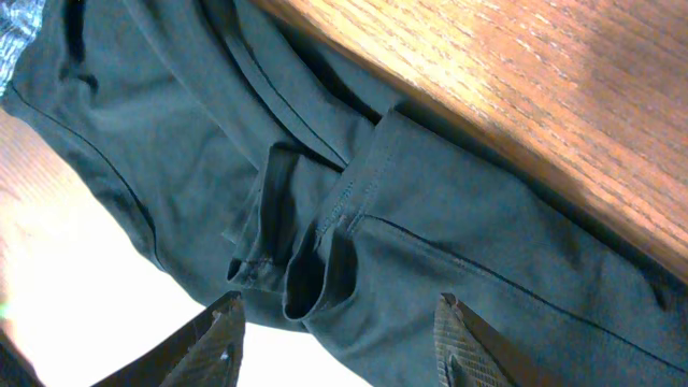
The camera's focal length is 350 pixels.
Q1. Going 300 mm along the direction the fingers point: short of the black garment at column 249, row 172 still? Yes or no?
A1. No

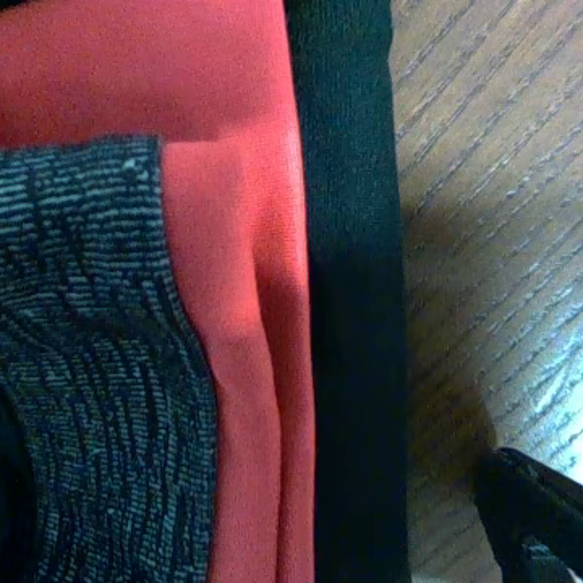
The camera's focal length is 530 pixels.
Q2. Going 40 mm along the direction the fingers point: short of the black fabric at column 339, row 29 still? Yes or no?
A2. No

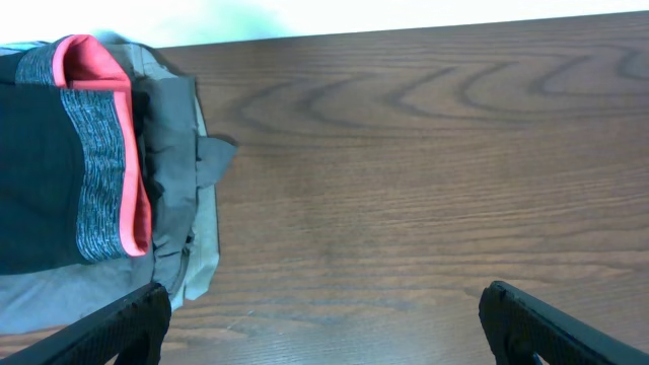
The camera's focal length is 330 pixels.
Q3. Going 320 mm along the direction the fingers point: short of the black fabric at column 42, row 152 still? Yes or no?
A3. No

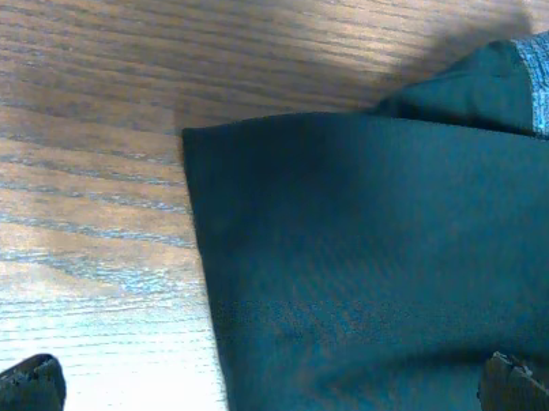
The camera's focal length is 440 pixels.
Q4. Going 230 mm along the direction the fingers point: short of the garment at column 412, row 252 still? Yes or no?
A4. No

